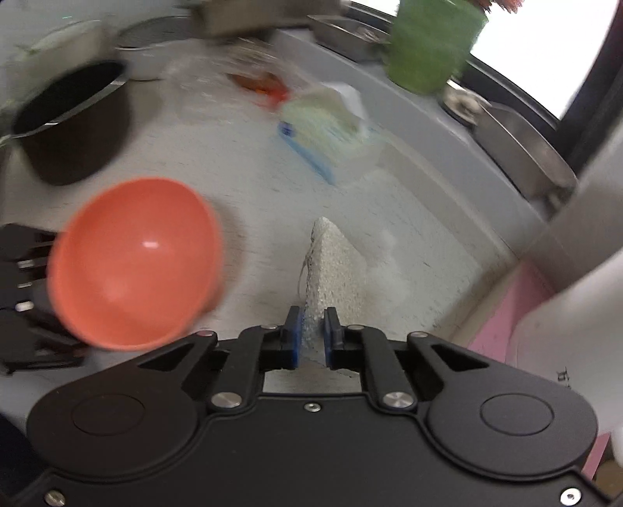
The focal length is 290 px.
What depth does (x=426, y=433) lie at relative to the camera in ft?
0.143

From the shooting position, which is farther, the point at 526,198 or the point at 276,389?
the point at 526,198

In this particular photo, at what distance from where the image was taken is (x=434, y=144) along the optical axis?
32.3 cm

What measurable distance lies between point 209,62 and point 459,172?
1.300ft

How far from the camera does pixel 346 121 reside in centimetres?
32.8

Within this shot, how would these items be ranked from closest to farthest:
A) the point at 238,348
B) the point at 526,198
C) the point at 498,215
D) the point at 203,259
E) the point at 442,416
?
the point at 442,416
the point at 238,348
the point at 203,259
the point at 526,198
the point at 498,215

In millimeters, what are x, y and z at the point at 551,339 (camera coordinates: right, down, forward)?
(179, 70, 153)

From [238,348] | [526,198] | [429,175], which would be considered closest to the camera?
[238,348]

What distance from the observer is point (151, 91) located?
1.424ft

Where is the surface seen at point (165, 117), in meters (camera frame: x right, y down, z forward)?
(-0.233, -0.204, 0.393)

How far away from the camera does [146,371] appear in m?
0.060

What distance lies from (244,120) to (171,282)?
0.290 metres

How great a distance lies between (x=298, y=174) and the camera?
35.7cm

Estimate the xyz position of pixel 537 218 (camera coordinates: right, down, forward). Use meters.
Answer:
(0.242, -0.028, 0.242)

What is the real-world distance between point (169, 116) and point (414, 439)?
49.5cm

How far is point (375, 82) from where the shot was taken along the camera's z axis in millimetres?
351

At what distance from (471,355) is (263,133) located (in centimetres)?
39.4

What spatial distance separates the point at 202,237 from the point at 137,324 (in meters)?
0.086

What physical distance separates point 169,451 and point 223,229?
0.272 metres

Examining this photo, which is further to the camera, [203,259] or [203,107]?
[203,107]

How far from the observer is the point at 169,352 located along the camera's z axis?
0.074 metres

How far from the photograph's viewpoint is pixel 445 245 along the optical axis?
0.331 meters
